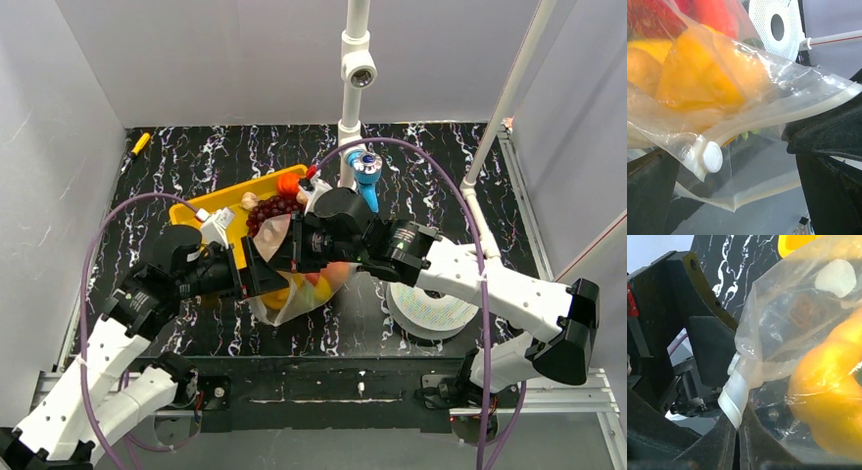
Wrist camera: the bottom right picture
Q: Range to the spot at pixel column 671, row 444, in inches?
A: 5.2 in
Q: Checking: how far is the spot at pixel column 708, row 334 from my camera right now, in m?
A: 0.211 m
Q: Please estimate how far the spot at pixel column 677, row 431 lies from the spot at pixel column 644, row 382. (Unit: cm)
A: 5.2 cm
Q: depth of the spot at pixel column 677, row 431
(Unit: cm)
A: 13.9 cm
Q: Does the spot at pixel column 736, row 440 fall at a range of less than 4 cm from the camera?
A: no
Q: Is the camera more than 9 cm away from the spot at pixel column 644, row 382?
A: yes
